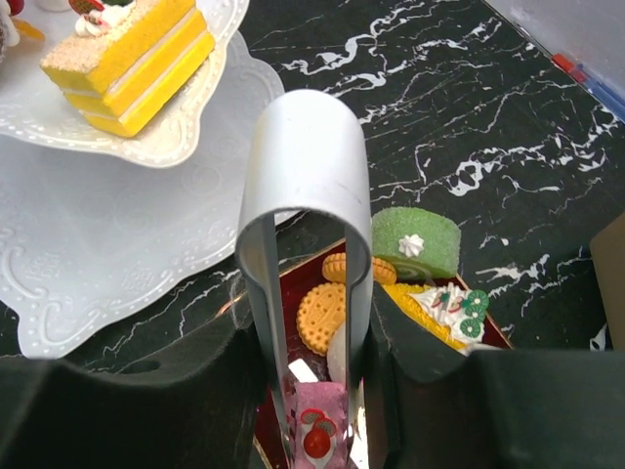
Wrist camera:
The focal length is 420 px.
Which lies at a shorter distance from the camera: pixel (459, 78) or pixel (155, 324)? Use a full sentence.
Depth-wise, of pixel (459, 78) and pixel (155, 324), the nearer is pixel (155, 324).
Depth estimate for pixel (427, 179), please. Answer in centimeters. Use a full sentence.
Pixel (427, 179) has a depth from the camera of 34.7cm.
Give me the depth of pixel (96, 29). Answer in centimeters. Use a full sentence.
The photo places pixel (96, 29) at a depth of 16.6cm.
